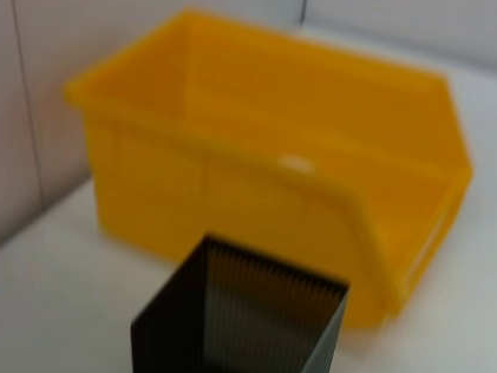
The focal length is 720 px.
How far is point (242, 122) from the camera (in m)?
0.508
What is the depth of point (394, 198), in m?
0.478
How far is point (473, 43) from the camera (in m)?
0.685
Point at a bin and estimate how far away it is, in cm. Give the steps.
Position in the image: (313, 154)
Edge pixels: (73, 80), (452, 222)
Apparent span = √((452 - 73)² + (222 - 80)²) = 405 px
True span ≈ 25.0 cm
Depth = focal length × true span / apparent span = 720 × 25.0 / 405 = 44.4 cm
